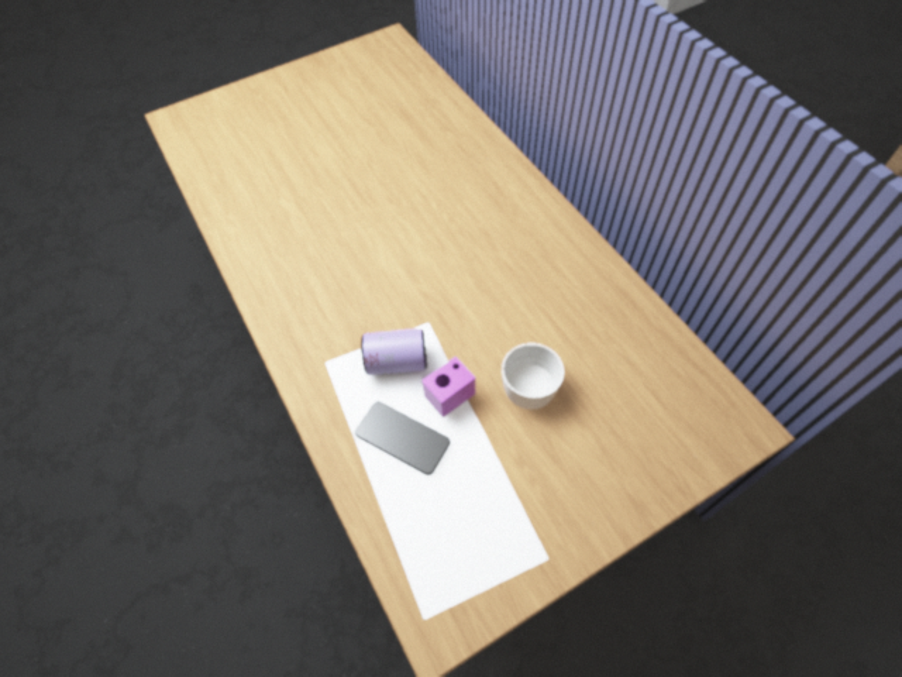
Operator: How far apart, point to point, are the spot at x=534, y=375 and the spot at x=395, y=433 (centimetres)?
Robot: about 26.6 cm
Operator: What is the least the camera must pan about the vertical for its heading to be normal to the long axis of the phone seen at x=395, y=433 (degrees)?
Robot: about 30 deg
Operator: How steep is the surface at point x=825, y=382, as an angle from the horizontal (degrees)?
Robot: about 90 deg
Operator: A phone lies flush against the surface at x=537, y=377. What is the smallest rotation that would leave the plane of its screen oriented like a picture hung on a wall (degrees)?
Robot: about 89 deg
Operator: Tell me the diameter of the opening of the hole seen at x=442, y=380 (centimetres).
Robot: about 2.6 cm
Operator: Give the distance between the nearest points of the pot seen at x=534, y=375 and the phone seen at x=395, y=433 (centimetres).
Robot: about 12.4 cm
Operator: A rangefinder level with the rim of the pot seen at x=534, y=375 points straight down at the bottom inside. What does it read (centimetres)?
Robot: about 6.0 cm
